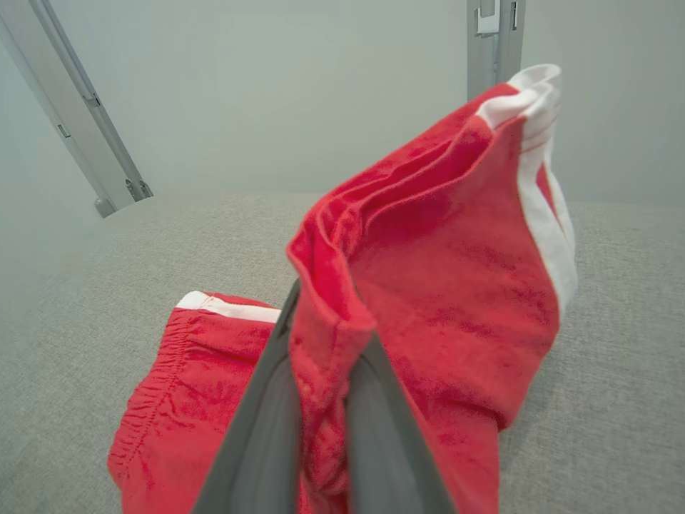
### Need depth of the surface at <648, 93> from the camera.
A) 88.9 centimetres
B) 49.2 centimetres
C) 27.2 centimetres
B) 49.2 centimetres

### Need depth of the surface at <210, 345> from the camera.
A) 9.3 centimetres
B) 18.8 centimetres
C) 37.6 centimetres
D) 4.7 centimetres
B) 18.8 centimetres

### Need depth of the surface at <623, 171> from the camera.
A) 56.1 centimetres
B) 24.9 centimetres
C) 16.6 centimetres
D) 37.4 centimetres
A) 56.1 centimetres

### Need depth of the surface at <16, 333> from the camera.
A) 15.6 centimetres
B) 32.1 centimetres
B) 32.1 centimetres

